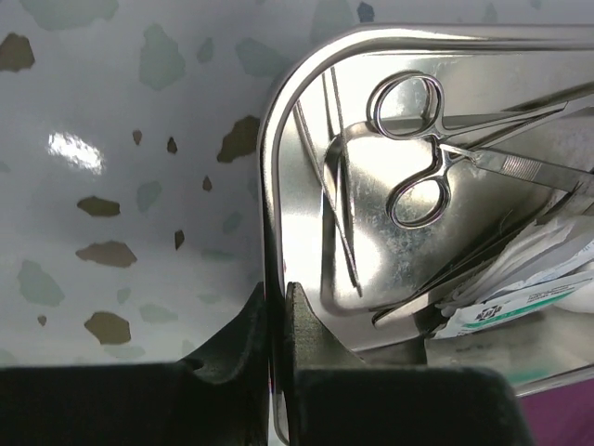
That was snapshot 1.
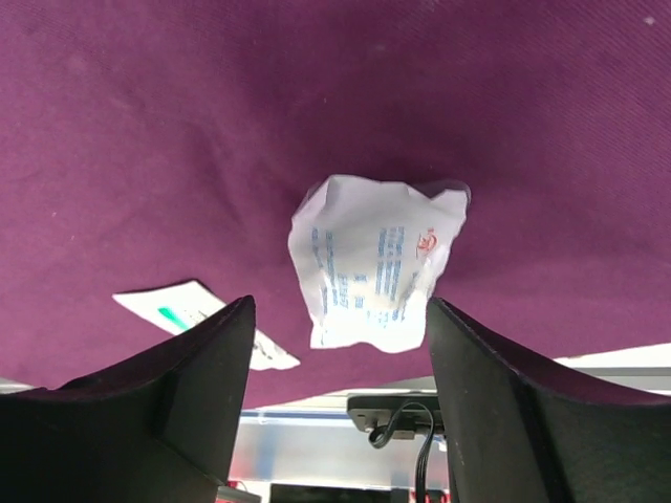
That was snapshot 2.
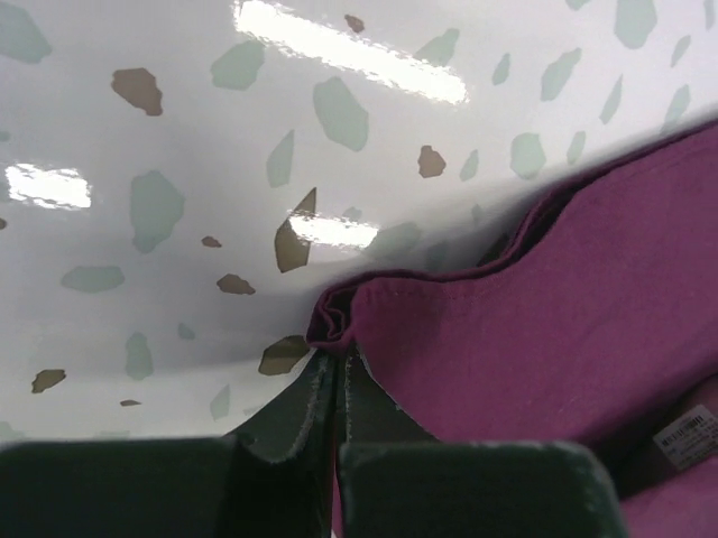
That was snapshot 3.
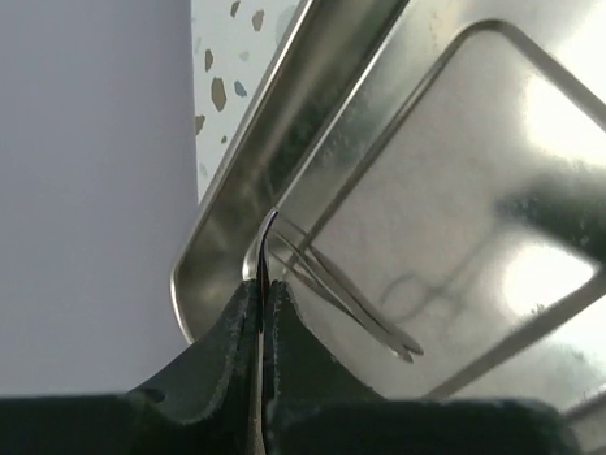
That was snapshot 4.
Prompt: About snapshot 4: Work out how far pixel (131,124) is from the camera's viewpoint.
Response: Roughly 32.3 centimeters from the viewpoint.

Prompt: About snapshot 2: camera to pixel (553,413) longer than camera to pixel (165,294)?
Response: no

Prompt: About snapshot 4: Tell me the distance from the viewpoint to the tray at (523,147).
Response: Estimated at 16.5 centimeters.

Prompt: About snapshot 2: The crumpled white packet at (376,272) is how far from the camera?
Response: The depth is 13.8 centimeters.

